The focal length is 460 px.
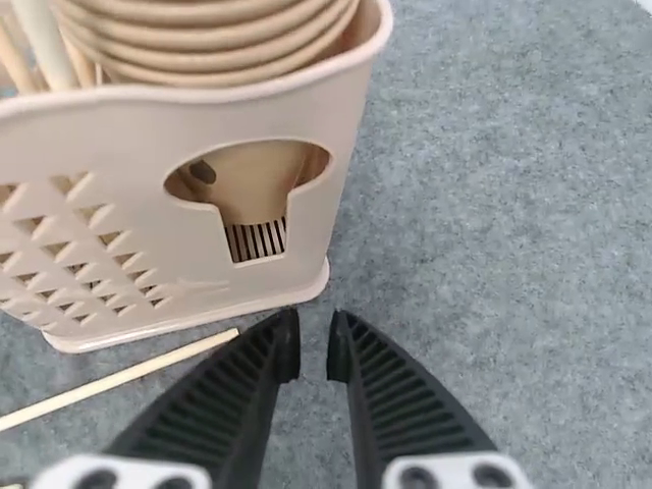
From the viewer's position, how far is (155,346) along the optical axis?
0.744 feet

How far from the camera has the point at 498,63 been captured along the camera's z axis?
0.336m

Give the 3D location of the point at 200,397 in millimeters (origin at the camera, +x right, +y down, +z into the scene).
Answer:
(-27, 31, 95)

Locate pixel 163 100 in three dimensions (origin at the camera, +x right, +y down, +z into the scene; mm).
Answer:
(-38, -32, 103)

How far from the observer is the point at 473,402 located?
0.228 metres

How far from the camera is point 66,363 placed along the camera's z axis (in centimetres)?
22.0

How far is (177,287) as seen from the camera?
20.1 cm

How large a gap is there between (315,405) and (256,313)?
0.055 metres

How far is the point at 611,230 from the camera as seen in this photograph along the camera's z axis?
28.0 cm

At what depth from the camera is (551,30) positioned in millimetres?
357

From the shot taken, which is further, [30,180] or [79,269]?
[79,269]

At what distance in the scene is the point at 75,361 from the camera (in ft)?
0.726

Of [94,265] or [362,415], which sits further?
[94,265]

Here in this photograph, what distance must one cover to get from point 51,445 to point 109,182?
14.8 centimetres

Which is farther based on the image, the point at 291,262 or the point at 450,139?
the point at 450,139

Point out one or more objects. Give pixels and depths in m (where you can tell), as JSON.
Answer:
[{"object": "cups", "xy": [203, 40]}, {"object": "chopstick", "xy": [111, 383], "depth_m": 0.217}, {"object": "basket wall", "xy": [133, 153], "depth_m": 0.116}]

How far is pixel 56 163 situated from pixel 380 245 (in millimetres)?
179

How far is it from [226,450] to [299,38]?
0.301ft
